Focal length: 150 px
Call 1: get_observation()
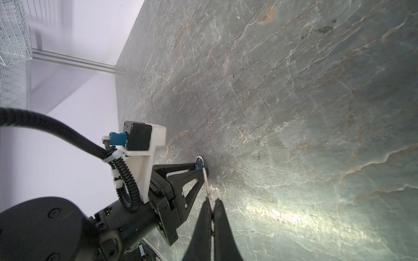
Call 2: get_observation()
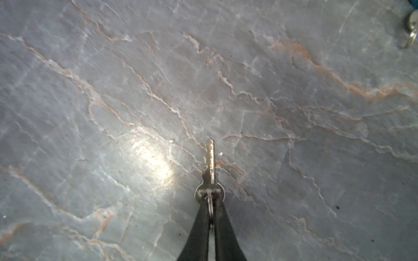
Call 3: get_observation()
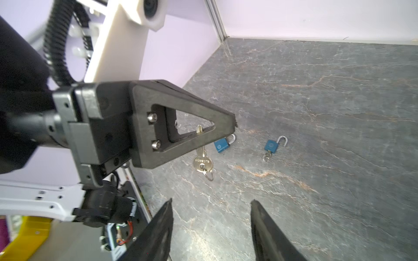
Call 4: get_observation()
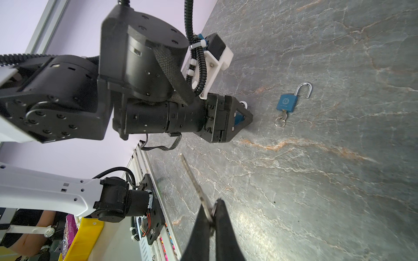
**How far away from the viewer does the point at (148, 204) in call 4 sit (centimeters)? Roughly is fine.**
Approximately 41cm.

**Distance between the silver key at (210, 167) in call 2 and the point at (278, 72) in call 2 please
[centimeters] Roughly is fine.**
Approximately 7cm.

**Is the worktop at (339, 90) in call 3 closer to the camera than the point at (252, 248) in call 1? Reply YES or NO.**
NO.

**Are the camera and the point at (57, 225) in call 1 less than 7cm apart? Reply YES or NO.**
NO.

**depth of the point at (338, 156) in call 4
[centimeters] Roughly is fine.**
Approximately 18cm.

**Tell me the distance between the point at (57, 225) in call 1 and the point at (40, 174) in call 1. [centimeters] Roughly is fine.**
Approximately 75cm.

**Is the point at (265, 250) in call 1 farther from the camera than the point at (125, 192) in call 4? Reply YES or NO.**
NO.

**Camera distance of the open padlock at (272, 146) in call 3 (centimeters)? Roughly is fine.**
Approximately 35cm.

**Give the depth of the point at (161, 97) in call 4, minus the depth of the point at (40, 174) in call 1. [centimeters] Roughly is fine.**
-43cm.

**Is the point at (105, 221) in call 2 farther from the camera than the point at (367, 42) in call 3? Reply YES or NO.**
NO.

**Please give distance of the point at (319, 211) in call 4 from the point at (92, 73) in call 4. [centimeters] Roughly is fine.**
Approximately 29cm.

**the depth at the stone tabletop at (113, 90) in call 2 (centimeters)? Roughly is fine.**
Approximately 10cm.

